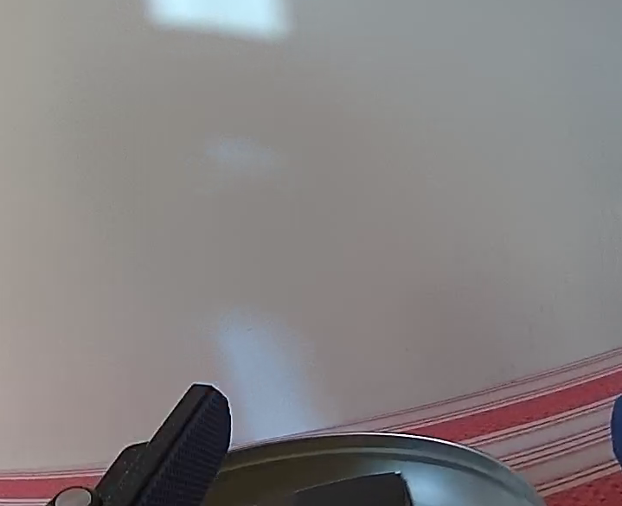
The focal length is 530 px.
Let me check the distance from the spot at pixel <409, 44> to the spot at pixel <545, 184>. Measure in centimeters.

19.7 centimetres

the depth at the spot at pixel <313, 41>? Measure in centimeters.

48.7 centimetres

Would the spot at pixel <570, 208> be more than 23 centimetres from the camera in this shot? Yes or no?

yes

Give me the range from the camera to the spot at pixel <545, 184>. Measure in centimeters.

49.5 centimetres

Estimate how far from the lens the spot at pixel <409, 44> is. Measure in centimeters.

48.7 centimetres

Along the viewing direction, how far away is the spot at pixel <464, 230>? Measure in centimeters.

49.7 centimetres

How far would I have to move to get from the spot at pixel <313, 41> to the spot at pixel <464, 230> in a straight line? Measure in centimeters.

23.5 centimetres

